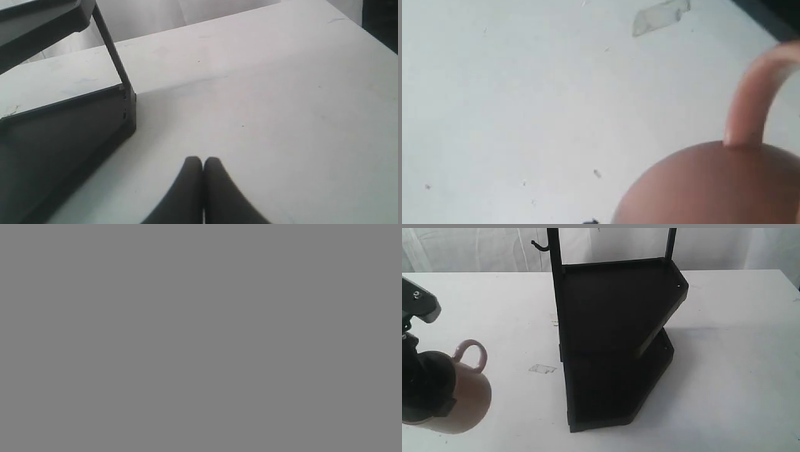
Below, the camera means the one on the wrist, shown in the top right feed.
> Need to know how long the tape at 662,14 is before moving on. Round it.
Around 5 centimeters
